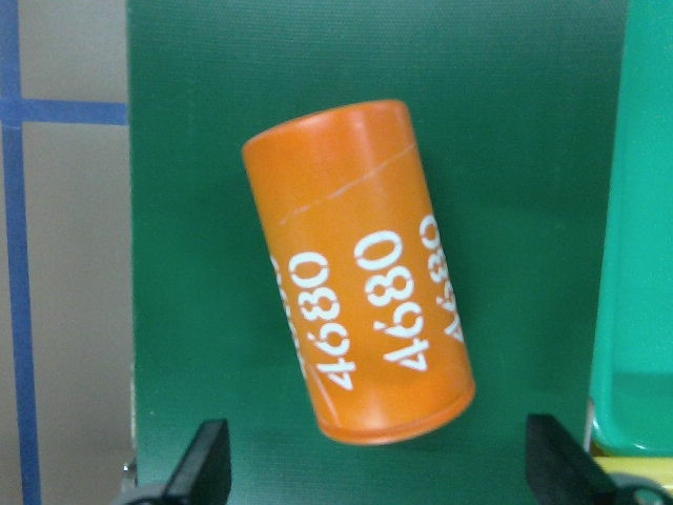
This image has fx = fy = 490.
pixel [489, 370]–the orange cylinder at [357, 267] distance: 0.069 m
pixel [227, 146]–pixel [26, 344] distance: 0.170 m
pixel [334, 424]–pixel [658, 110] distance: 0.192 m
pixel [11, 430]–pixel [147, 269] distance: 0.164 m
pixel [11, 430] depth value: 0.248 m
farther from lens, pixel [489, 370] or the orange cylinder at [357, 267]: Pixel [489, 370]
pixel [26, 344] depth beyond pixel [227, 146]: 0.088 m
